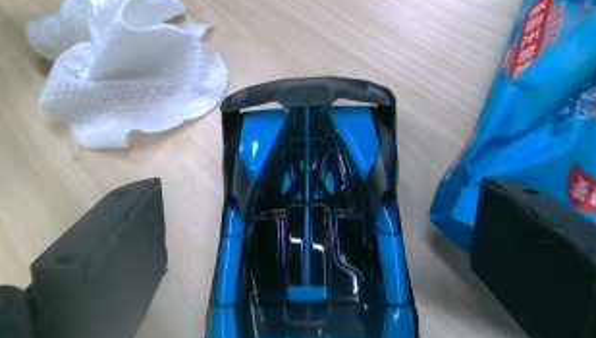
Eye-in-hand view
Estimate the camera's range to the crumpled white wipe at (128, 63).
About 20.2 cm.

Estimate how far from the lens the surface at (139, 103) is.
About 21.2 cm.

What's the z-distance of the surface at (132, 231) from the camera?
About 7.7 cm.

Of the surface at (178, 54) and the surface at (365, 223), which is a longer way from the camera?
The surface at (178, 54).

